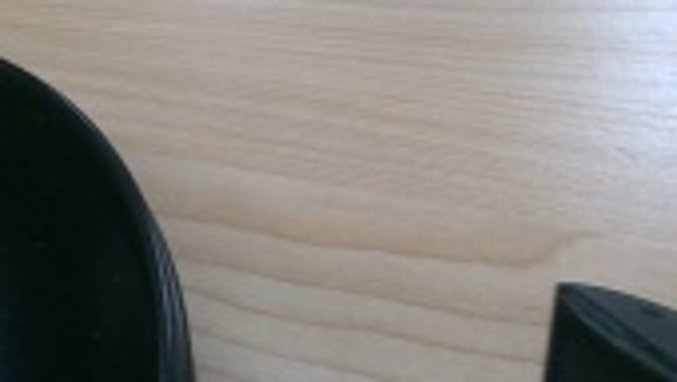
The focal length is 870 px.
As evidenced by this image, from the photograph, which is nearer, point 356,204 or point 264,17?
point 356,204

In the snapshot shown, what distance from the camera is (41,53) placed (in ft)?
0.836

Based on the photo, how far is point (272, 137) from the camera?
22.3cm

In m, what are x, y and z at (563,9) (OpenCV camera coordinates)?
(0.058, -0.047, 0.253)

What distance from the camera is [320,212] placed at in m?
0.205

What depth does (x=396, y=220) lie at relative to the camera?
20.2cm

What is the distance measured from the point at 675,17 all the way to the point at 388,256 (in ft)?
0.351

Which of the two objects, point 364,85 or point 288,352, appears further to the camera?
point 364,85

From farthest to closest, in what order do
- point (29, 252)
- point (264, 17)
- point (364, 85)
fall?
point (264, 17)
point (364, 85)
point (29, 252)

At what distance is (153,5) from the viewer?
0.267 metres

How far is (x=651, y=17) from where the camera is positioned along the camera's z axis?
0.248 metres

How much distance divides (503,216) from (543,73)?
50mm

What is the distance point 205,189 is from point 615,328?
0.134 meters

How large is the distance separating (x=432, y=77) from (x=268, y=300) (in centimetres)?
8.1

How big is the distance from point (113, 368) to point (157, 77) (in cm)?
11.9

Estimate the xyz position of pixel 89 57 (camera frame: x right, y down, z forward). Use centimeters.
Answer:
(-7.3, -4.0, 25.1)

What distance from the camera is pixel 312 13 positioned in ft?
0.848

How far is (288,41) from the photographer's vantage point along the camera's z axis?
0.250 meters

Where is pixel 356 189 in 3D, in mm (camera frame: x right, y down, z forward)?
(3, 0, 209)

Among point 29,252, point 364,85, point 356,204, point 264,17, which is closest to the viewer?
point 29,252

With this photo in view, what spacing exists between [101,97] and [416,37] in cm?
8.7

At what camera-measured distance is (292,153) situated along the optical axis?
0.718 ft
